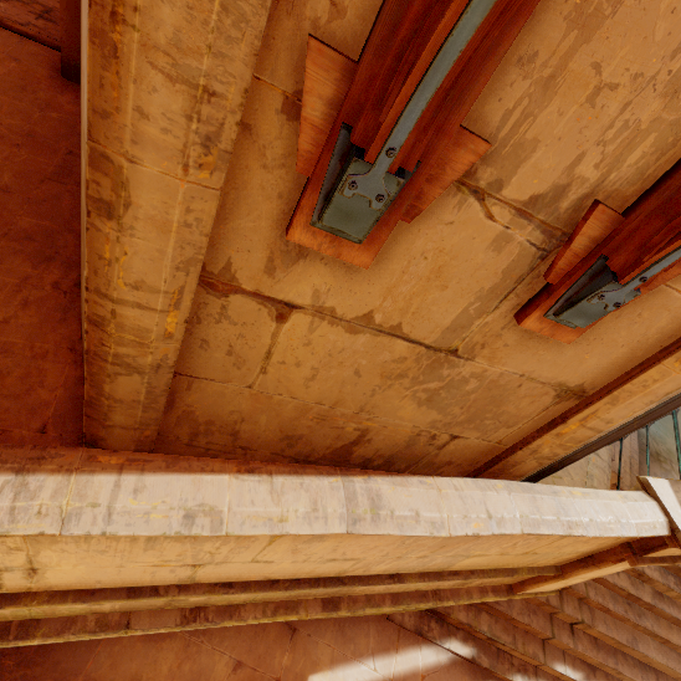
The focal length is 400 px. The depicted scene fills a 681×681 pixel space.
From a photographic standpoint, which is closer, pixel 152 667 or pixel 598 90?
pixel 598 90

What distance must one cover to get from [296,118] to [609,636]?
7.53 metres

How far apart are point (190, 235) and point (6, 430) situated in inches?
90.9

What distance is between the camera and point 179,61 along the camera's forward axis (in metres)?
0.94

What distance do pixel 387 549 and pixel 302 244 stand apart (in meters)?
1.98

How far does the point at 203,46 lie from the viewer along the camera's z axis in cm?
92

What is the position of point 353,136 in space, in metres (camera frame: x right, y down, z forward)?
(0.03, -0.53, 1.06)

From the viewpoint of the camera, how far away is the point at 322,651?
13.6 ft

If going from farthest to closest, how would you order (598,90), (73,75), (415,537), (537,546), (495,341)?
(73,75), (537,546), (415,537), (495,341), (598,90)

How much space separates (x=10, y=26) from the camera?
5872mm

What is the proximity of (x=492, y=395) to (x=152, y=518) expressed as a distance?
1.76 metres

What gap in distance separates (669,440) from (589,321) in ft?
29.9

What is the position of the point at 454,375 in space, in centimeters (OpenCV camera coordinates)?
(58, 18, 203)

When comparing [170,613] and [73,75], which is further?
[73,75]

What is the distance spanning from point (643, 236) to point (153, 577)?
2787mm

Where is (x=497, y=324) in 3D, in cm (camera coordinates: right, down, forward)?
(70, -7, 178)

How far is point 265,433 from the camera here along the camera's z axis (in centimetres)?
232

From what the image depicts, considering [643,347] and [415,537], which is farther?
[415,537]

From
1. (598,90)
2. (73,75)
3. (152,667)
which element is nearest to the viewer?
(598,90)

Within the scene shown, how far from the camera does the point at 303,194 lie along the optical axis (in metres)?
1.24

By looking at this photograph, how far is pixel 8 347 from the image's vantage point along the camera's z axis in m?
2.89

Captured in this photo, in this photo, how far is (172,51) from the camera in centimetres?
92

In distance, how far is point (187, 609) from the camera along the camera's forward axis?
2.83 metres
